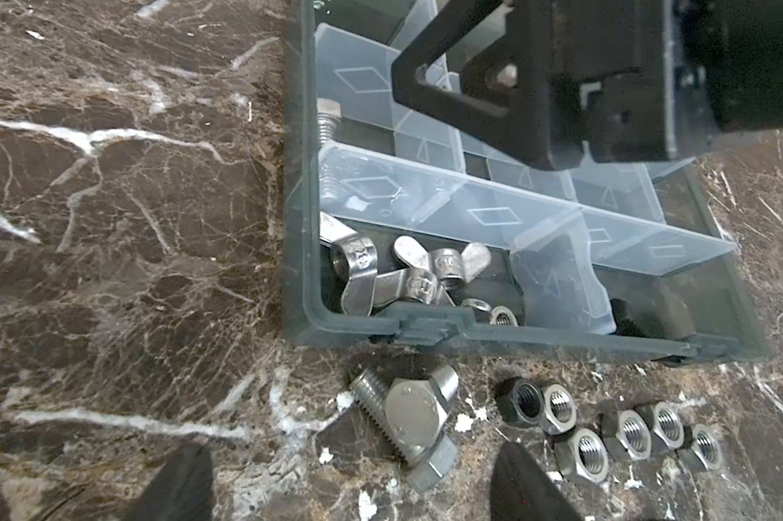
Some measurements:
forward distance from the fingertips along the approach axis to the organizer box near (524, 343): 0.107 m
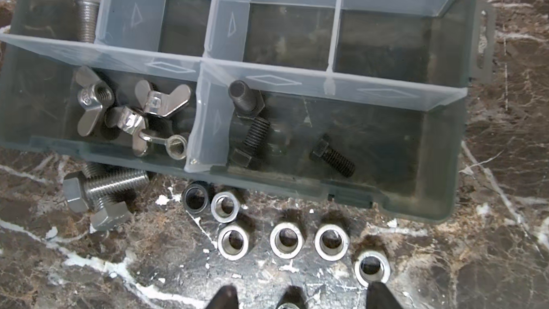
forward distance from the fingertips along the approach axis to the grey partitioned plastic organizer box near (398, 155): 0.110 m
